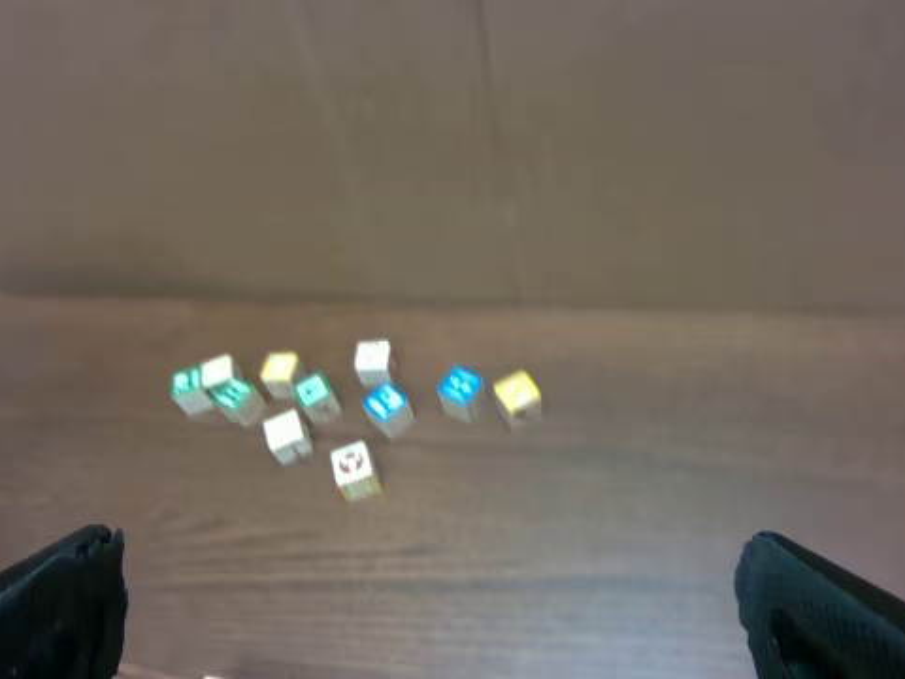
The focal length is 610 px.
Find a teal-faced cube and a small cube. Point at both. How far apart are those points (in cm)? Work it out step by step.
Teal-faced cube: at (385, 404), depth ≈ 52.7 cm
Small cube: at (357, 478), depth ≈ 48.8 cm
Gap in the image plane ≈ 5.8 cm
Depth gap = 52.7 − 48.8 = 3.9 cm
Distance = √(gap in the image plane² + depth gap²) = √(5.8² + 3.9²) = 7.0 cm
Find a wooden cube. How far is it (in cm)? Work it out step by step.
Pixel: (519, 398)
Opposite edges: (507, 376), (529, 420)
Size in pixels = √((529 − 507)² + (420 − 376)²) = 49 px
Real size ≈ 4.1 cm
Distance = focal length × real size ÷ size in pixels = 610 × 4.1 ÷ 49 = 51.0 cm
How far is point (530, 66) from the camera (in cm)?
43.5
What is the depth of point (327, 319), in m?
0.656
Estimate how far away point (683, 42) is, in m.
0.399
